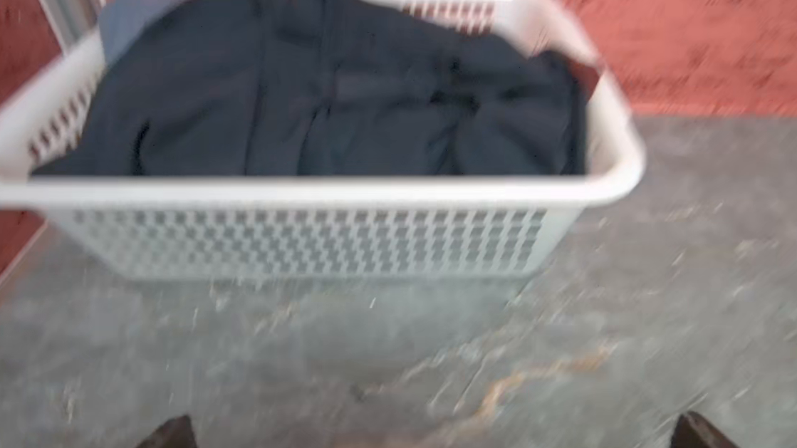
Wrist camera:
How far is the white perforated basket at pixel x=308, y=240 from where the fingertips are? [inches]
7.5 in.

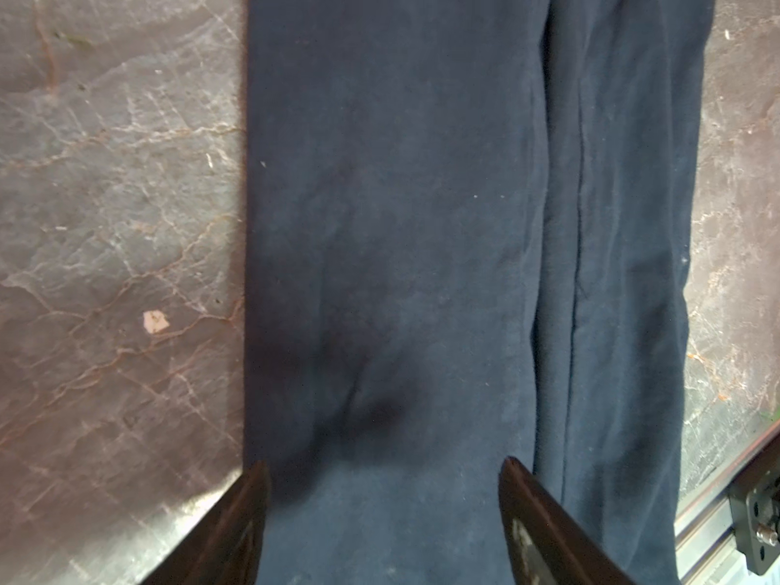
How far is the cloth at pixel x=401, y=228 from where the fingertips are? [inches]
3.2 in.

